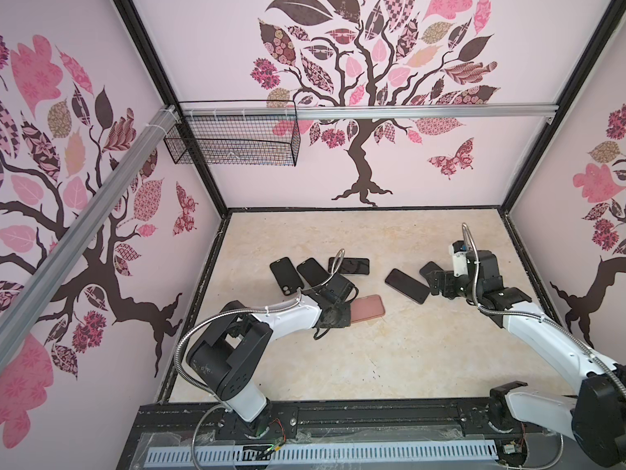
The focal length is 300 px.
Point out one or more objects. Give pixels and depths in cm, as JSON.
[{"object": "purple smartphone black screen", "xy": [409, 285], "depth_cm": 101.7}, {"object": "white slotted cable duct", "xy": [151, 456], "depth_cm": 71.0}, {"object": "aluminium rail left diagonal", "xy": [119, 187], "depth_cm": 67.4}, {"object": "black phone", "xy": [430, 267], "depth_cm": 105.3}, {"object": "black wire basket", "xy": [213, 132], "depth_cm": 96.8}, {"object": "black base frame", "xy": [466, 420], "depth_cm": 75.1}]
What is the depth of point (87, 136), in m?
0.634
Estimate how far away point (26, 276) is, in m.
0.514
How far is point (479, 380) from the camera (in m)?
0.820
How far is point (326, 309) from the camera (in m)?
0.667
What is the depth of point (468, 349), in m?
0.879
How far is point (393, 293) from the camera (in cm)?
98.9
